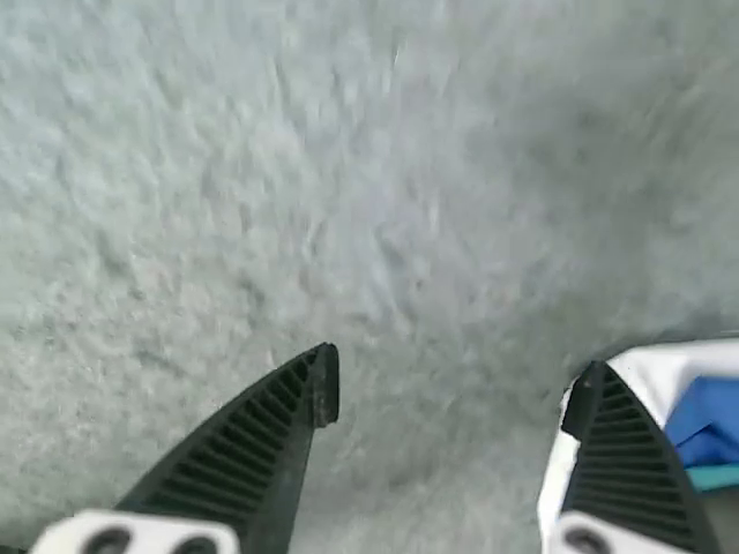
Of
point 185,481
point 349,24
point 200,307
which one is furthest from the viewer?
point 200,307

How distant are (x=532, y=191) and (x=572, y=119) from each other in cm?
3.3

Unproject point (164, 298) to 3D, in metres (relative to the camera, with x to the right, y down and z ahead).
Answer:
(-0.098, 0.009, 0.237)

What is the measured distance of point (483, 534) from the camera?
0.945 feet

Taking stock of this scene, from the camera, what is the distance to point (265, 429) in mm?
98

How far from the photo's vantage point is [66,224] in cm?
22.4

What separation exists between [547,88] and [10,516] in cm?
33.9

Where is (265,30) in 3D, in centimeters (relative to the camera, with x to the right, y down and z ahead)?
(-4.6, -9.8, 20.6)

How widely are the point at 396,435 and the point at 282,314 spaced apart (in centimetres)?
8.6

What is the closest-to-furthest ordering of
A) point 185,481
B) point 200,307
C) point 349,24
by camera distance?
point 185,481 < point 349,24 < point 200,307

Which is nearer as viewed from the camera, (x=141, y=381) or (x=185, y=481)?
(x=185, y=481)

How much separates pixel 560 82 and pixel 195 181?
15.9cm

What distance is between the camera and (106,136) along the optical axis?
8.44 inches

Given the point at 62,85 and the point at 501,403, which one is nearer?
the point at 62,85

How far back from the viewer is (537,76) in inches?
8.52

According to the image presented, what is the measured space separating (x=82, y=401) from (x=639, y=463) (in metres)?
0.248

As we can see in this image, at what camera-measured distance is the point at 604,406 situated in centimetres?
10.7

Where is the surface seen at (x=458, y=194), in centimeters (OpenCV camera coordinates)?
(3.5, -3.7, 22.9)

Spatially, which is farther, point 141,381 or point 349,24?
point 141,381

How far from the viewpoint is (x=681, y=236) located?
0.788 feet

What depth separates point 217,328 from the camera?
0.242m

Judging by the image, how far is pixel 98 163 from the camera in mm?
217

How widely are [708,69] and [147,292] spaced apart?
26.1 cm
